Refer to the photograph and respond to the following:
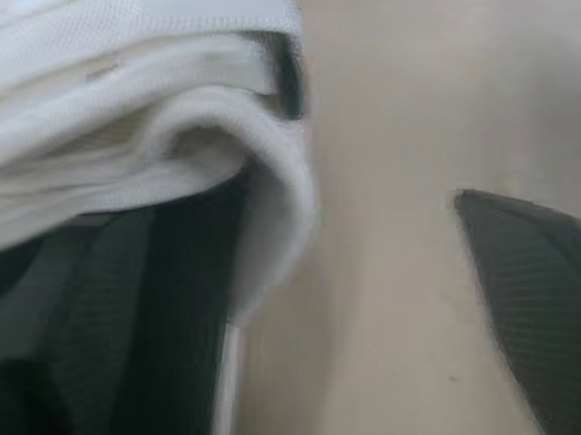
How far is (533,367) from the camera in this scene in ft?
0.256

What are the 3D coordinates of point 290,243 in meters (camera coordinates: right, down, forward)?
(0.000, 0.005, 0.090)

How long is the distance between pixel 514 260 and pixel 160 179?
0.204 ft

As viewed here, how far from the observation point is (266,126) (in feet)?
0.246

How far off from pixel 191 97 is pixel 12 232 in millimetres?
39

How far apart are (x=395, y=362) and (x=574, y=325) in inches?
2.90

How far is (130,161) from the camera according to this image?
3.18 inches

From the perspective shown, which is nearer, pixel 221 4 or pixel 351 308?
pixel 221 4

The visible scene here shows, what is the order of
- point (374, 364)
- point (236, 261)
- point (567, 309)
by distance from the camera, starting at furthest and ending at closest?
point (374, 364)
point (236, 261)
point (567, 309)

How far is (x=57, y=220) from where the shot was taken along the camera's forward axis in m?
0.081

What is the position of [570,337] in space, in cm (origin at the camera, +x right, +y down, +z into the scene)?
(3.9, 1.7, 6.9)

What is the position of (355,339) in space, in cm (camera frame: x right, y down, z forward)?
(1.8, 3.4, 13.9)

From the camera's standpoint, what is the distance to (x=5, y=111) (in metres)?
0.077

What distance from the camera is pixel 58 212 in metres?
0.081

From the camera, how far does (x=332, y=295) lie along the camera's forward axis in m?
0.146

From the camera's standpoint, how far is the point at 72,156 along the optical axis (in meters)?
0.080

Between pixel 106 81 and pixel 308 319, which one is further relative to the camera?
pixel 308 319

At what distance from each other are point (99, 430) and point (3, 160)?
4.5cm

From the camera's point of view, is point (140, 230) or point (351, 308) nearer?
point (140, 230)

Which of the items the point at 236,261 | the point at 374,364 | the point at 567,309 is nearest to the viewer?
the point at 567,309

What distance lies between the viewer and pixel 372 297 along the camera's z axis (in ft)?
0.487

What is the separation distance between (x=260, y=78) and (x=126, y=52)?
2.2cm
